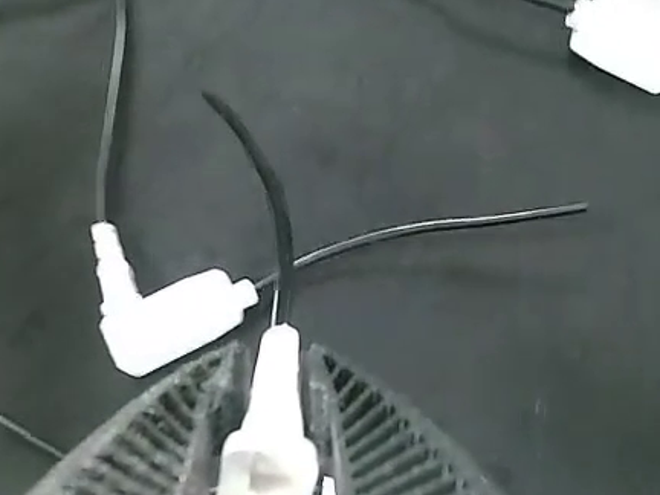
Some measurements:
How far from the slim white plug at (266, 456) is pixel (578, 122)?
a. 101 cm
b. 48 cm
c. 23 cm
c
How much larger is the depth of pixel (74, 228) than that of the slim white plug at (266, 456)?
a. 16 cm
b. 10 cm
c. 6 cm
a
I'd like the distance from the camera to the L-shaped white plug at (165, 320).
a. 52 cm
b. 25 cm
b
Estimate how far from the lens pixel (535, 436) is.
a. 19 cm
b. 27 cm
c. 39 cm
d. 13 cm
b
